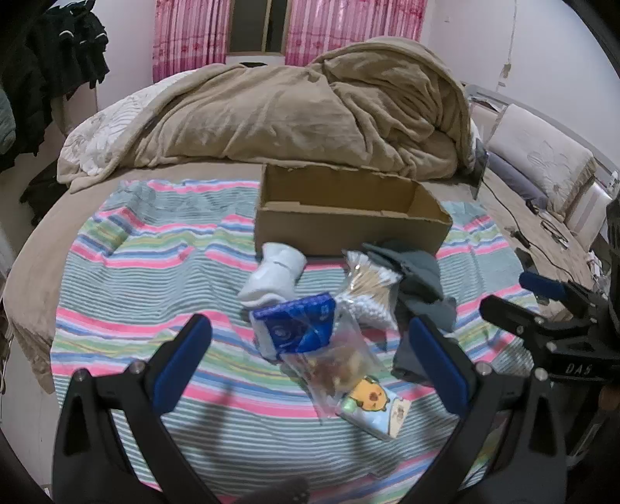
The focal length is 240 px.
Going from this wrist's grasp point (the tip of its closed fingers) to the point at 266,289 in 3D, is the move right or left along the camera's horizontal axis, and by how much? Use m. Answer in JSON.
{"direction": "left", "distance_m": 0.036}

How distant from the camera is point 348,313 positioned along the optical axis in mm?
225

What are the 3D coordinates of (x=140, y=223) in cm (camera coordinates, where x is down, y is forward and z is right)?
(-4.3, 30.5, -26.5)

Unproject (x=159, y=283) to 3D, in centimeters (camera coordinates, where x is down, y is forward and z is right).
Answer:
(4.0, 24.2, -17.8)

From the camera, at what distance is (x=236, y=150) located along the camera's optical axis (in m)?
0.493

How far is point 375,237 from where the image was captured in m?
0.276

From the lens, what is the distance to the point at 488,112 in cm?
113.4

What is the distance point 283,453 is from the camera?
0.126 metres

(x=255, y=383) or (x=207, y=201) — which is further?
(x=207, y=201)

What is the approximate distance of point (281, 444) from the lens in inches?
5.24

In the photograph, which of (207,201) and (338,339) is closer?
(338,339)

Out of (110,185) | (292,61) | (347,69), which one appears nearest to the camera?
(110,185)

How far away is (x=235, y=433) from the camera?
4.92 inches

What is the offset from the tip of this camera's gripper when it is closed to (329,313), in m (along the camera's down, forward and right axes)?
(0.020, 0.074, 0.019)

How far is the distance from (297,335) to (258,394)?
63mm

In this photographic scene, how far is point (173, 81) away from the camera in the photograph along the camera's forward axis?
0.473 meters

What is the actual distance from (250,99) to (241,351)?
1.761ft

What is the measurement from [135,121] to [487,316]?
741 mm

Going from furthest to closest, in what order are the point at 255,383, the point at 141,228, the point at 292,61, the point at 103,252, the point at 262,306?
1. the point at 292,61
2. the point at 141,228
3. the point at 103,252
4. the point at 262,306
5. the point at 255,383

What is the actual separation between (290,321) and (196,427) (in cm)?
11.7

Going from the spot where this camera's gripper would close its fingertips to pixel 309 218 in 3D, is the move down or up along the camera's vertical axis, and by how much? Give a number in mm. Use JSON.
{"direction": "up", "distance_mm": 68}

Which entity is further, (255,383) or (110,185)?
(110,185)

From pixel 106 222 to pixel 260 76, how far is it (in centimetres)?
60.0

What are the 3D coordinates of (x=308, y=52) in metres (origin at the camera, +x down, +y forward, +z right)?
(-2.217, 1.972, 0.000)

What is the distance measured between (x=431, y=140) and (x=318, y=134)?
13.47 inches

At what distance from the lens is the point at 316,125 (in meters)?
0.487

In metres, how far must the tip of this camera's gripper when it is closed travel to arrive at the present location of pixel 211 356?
0.102
